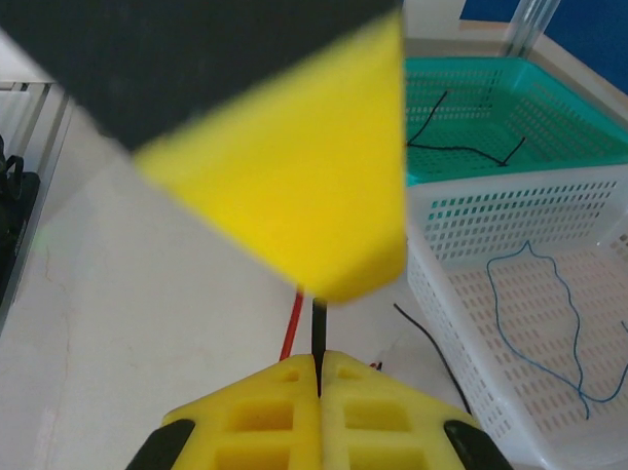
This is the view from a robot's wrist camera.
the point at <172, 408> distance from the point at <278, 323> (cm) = 11.5
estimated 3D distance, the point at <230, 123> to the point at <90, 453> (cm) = 33.8
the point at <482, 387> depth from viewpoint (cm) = 30.2
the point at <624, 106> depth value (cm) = 55.4
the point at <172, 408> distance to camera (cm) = 32.1
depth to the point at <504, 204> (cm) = 42.8
